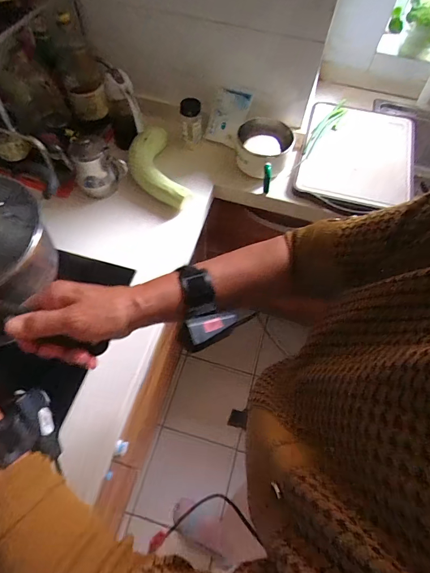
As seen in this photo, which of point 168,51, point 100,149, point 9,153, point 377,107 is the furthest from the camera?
point 377,107

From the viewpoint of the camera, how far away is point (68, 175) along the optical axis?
86.0 centimetres

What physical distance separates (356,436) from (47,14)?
1.059 metres

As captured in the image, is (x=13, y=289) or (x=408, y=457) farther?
(x=13, y=289)

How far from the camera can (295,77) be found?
3.028 ft

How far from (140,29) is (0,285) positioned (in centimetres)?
79.7

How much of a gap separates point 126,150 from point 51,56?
0.280 m

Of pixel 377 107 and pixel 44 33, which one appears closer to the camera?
pixel 44 33

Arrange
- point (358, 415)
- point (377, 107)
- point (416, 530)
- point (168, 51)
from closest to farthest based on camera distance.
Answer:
1. point (416, 530)
2. point (358, 415)
3. point (168, 51)
4. point (377, 107)

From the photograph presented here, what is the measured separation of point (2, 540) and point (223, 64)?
1.148 metres

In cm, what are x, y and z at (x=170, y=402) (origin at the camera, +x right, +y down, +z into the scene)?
(-17.4, 45.5, 137.4)

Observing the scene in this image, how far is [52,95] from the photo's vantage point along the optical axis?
2.776 ft

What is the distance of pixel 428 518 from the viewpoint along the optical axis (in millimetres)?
170

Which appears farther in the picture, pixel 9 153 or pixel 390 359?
pixel 9 153

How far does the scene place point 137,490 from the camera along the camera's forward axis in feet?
3.981

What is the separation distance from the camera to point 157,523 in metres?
1.205

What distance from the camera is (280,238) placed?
44.7cm

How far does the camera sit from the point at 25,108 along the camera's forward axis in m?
0.838

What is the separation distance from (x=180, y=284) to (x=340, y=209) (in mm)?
671

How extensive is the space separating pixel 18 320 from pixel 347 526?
30.7cm

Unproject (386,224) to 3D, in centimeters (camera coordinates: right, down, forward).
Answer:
(16.4, -6.0, 33.5)

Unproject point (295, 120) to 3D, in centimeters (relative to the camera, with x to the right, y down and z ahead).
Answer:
(22.5, -46.9, 98.9)

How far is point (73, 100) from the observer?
0.922m
